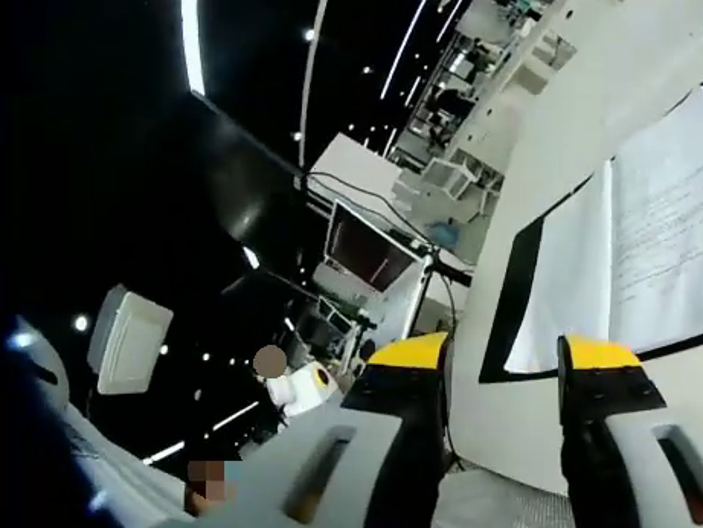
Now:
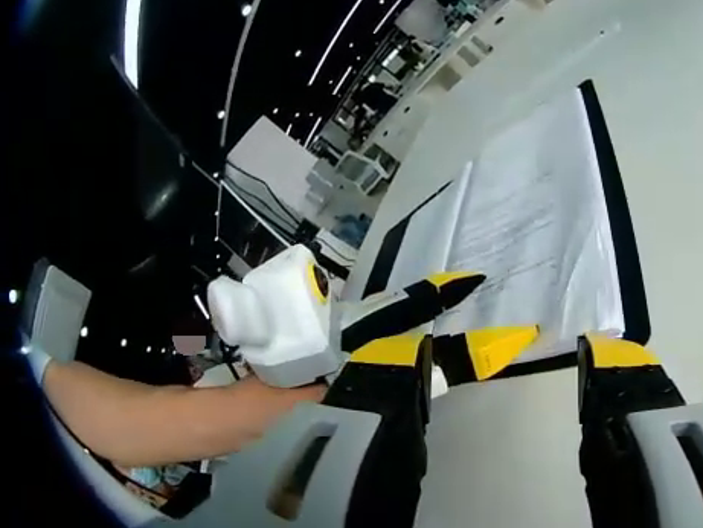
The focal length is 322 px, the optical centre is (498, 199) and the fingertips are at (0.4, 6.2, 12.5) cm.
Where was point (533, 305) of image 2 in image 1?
out of view
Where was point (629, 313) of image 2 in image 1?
out of view
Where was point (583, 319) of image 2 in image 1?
out of view
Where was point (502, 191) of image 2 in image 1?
[657, 186]
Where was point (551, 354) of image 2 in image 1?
out of view
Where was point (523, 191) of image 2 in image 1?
[680, 184]
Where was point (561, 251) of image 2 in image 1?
out of view
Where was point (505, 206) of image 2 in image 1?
[664, 199]
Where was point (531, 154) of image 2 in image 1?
[677, 151]
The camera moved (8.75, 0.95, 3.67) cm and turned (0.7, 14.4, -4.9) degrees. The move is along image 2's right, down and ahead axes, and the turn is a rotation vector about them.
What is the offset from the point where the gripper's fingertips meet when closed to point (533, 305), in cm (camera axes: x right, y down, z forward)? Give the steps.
Match in image 1: out of view, so can't triangulate
Depth by eye: about 20.9 cm
Right of the camera: about 2.4 cm
Down from the camera: about 7.2 cm
Offset = (right, down, depth) - fingertips = (2.4, 7.2, 20.9) - (0.4, 6.2, 12.5) = (2.0, 1.0, 8.4) cm
Between the fingers? no
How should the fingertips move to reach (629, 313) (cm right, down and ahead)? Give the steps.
Match in image 1: out of view, so can't triangulate
Depth by eye: about 16.0 cm
Right of the camera: about 7.2 cm
Down from the camera: about 6.3 cm
Offset = (right, down, depth) - fingertips = (7.2, 6.3, 16.0) - (0.4, 6.2, 12.5) = (6.8, 0.1, 3.5) cm
Between the fingers? no
